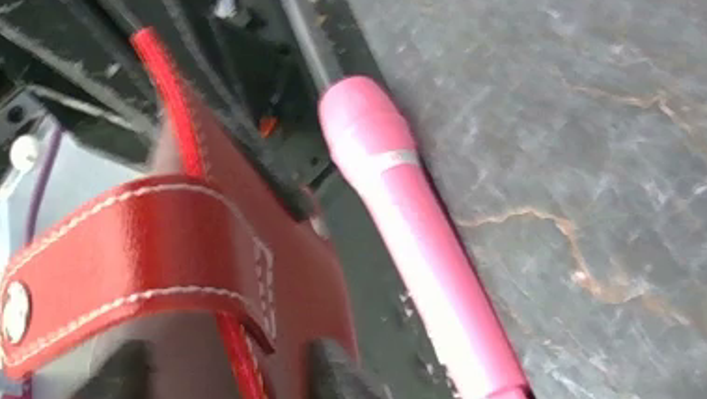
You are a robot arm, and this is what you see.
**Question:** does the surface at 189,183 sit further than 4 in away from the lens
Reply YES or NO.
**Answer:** YES

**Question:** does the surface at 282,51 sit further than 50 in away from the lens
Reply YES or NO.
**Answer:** NO

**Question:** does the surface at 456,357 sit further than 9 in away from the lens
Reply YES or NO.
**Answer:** YES

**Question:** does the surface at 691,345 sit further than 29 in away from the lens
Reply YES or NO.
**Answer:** NO

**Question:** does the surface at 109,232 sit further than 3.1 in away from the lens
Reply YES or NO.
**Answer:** YES

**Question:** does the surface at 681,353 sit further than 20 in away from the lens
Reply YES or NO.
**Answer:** NO

